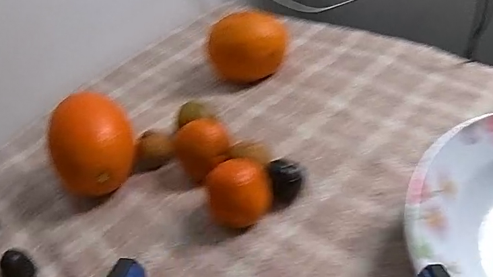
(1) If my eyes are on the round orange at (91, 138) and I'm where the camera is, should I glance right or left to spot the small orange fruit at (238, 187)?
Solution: right
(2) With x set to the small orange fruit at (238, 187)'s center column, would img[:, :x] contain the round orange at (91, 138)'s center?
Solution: yes
